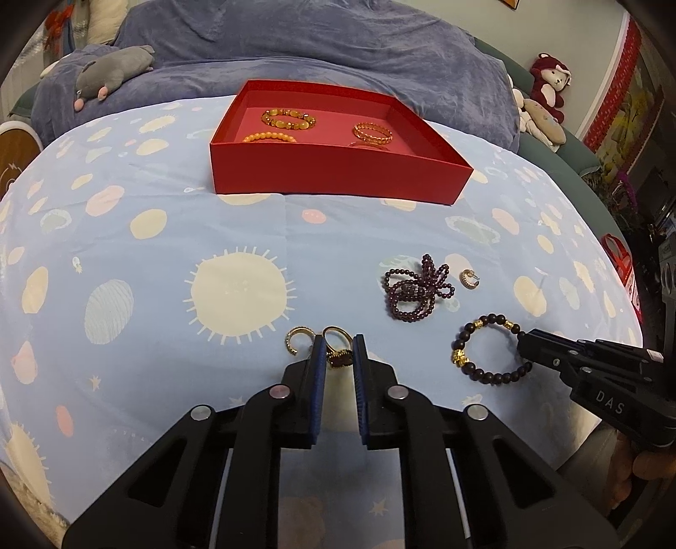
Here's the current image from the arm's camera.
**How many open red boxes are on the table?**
There is one open red box on the table.

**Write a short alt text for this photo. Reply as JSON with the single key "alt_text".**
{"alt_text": "Black grippers reach toward jewellery on a table with a pale blue patterned cloth, with an open red box and a blanket-covered sofa behind."}

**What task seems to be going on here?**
Grippers seem to be picking up pieces of jewellery from the table, probably to sort them into the red box.

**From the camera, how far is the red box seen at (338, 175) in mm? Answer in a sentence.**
The depth is 206 millimetres.

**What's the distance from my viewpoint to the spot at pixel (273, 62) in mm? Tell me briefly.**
731 millimetres.

